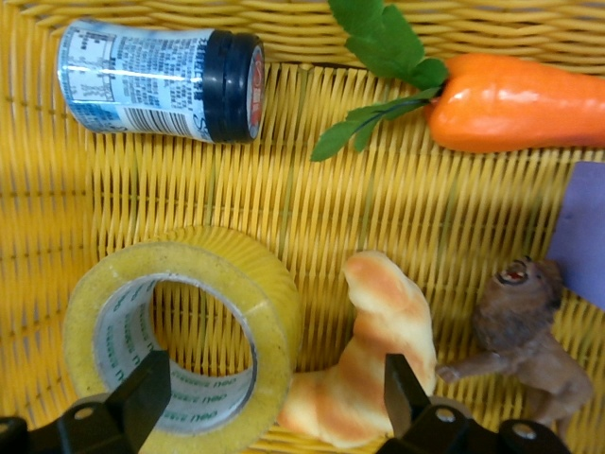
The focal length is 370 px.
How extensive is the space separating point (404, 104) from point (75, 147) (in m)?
0.176

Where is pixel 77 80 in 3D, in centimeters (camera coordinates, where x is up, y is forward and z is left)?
(6.1, 14.9, 9.4)

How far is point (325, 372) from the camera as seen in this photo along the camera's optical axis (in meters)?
0.214

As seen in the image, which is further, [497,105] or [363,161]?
[363,161]

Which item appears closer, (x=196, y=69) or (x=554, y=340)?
(x=196, y=69)

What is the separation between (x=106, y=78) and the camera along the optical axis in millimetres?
149

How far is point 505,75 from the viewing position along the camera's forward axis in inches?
6.01

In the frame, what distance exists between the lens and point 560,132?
162 mm

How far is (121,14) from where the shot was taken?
0.164 meters

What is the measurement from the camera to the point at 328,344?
0.222m

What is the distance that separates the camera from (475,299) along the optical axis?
0.684 ft

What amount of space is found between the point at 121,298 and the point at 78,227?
0.065 m

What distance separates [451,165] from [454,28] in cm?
6.8

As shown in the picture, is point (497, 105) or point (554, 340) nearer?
point (497, 105)

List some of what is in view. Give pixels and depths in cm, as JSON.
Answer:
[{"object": "toy carrot", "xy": [516, 102], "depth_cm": 15.5}, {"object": "purple block", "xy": [582, 233], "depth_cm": 17.3}, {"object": "small brown toy animal", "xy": [516, 336], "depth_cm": 17.8}, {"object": "croissant toy", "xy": [378, 349], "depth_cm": 18.6}, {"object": "black-and-blue cylinder", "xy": [160, 82], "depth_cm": 14.9}]

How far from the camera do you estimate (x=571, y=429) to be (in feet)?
0.711

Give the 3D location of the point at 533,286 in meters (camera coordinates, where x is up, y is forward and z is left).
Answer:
(-0.028, 0.173, -0.109)

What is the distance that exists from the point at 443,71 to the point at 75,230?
0.690 feet
